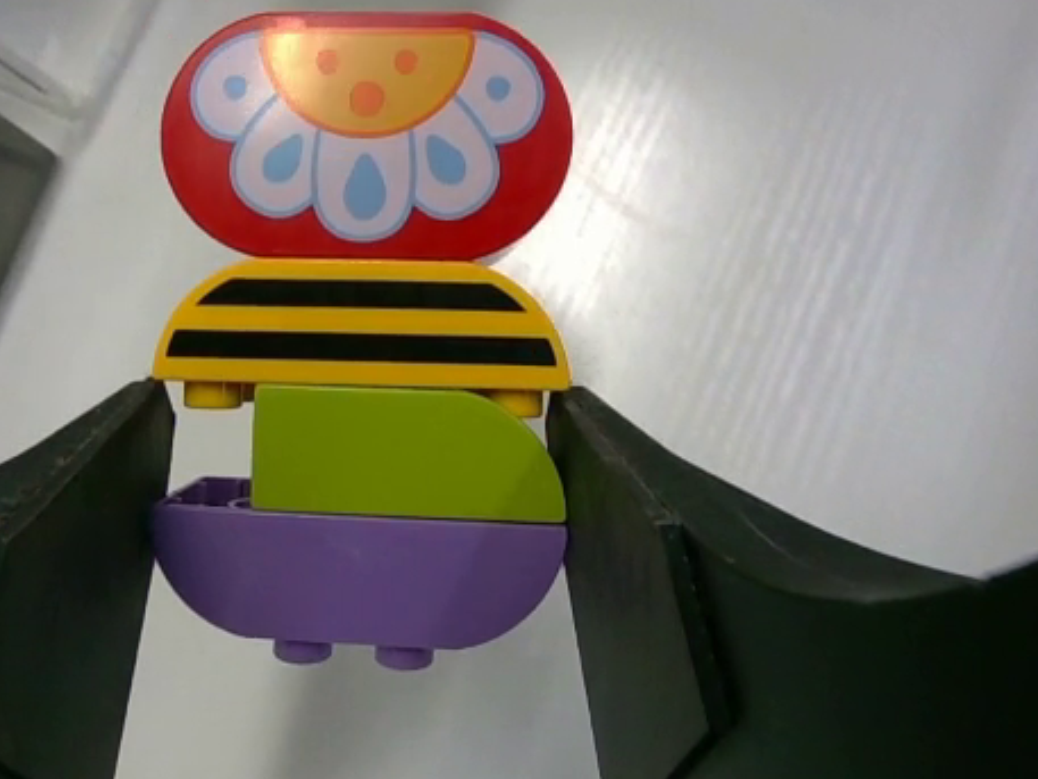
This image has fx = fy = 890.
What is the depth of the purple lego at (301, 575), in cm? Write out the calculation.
Real size ≈ 5.6 cm
Endpoints: (156, 555), (532, 609)
Apparent size = sqrt((532 - 156)^2 + (609 - 555)^2) = 380 px
Depth = focal length * real size / apparent size = 890 * 5.6 / 380 = 13.1 cm
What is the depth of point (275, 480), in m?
0.133
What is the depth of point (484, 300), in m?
0.134
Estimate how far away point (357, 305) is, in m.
0.135
